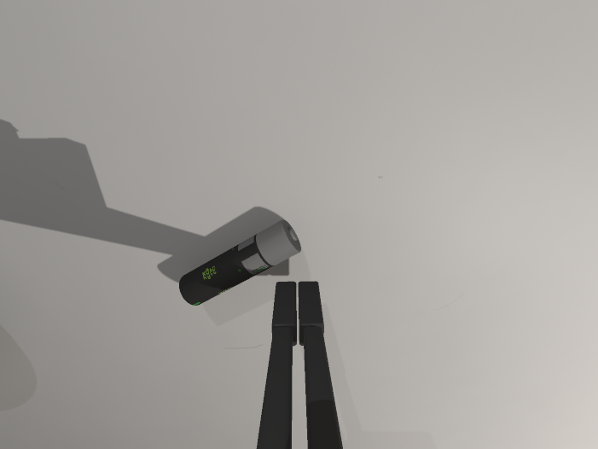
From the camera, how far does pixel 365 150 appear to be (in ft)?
0.396

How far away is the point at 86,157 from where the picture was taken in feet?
0.400

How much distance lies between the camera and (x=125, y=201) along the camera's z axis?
131 mm

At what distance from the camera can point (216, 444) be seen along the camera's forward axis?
0.227 metres

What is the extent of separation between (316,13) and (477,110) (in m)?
0.078

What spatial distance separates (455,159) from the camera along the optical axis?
0.122 metres

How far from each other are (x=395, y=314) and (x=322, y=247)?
0.067 m

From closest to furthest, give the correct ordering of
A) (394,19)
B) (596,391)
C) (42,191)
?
(394,19) < (42,191) < (596,391)

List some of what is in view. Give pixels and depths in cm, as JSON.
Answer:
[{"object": "battery", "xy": [240, 263], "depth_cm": 12.6}]

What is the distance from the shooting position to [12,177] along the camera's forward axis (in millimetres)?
126

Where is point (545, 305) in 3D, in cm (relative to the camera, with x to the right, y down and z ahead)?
(14.9, 4.9, 15.9)

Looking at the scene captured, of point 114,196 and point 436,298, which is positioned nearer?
point 114,196

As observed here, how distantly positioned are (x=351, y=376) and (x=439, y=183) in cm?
14.6

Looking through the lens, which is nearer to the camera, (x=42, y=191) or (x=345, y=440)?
(x=42, y=191)

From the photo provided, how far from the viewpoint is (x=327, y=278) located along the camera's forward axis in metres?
0.151

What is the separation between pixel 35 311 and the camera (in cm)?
16.3

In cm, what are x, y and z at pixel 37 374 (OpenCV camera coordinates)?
(-18.8, 10.8, 18.8)

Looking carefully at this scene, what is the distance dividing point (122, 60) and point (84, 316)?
151 mm
